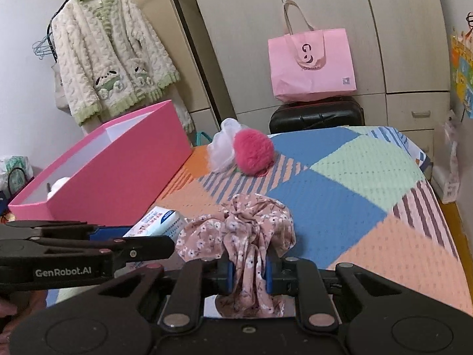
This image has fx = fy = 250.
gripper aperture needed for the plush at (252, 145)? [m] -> About 0.051m
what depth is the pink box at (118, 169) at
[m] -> About 0.276m
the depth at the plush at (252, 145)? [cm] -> About 30.0cm
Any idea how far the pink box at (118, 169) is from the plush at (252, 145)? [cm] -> About 17.1cm
